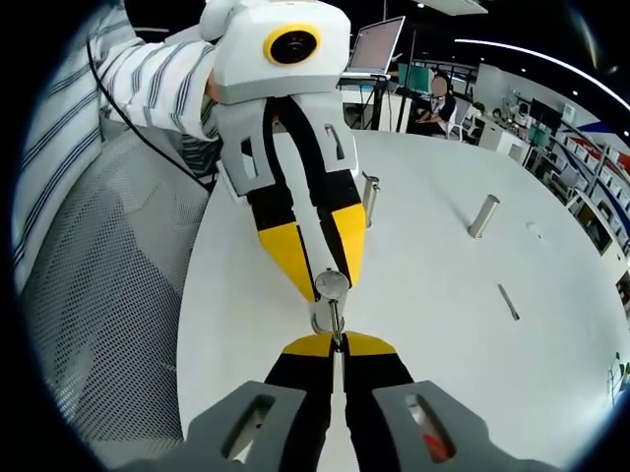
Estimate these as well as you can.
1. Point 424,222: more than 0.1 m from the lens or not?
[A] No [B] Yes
B
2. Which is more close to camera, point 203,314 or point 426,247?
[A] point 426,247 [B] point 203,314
B
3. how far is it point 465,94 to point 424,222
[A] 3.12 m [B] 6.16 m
B
